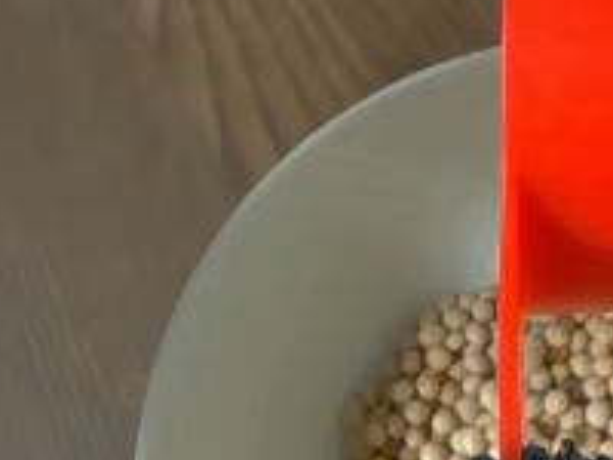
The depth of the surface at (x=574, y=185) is 4 inches.
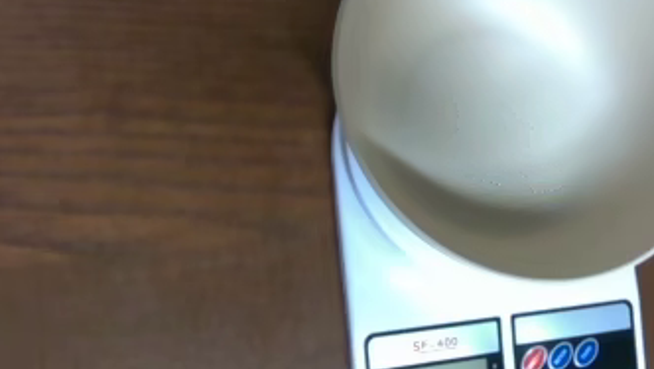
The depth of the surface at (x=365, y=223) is 12 inches.
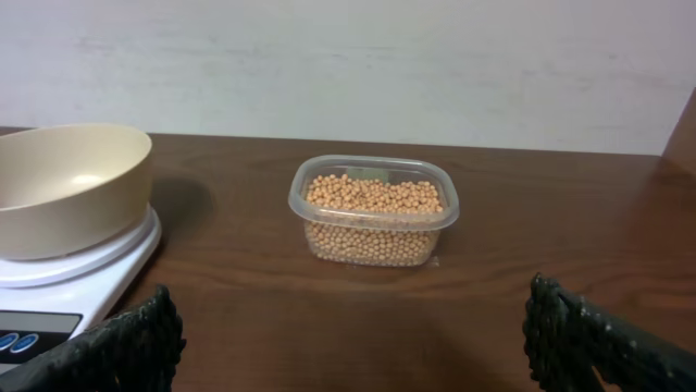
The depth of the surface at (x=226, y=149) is 23 inches.
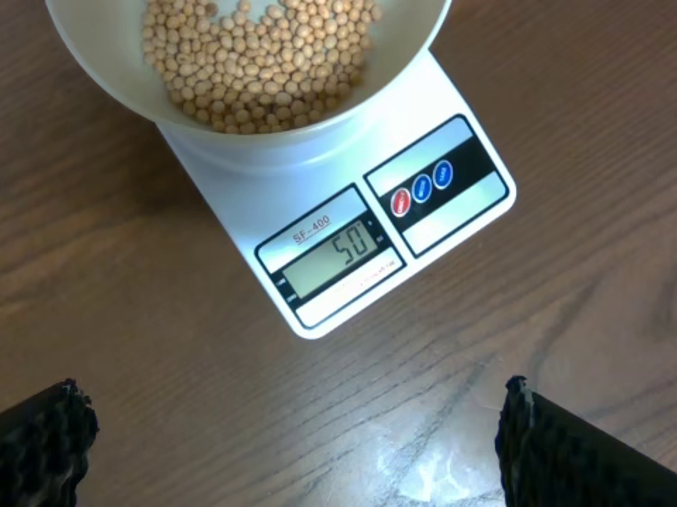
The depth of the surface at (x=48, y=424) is 3 inches.
